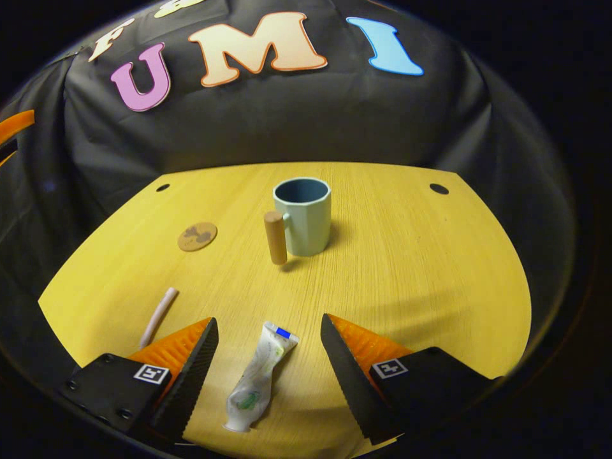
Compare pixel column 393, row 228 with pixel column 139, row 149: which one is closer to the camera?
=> Pixel column 393, row 228 is nearer.
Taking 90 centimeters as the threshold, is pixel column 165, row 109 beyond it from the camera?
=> no
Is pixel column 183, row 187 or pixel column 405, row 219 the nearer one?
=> Pixel column 405, row 219 is closer to the camera.
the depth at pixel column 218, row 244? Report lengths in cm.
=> 31.6 centimeters, roughly.
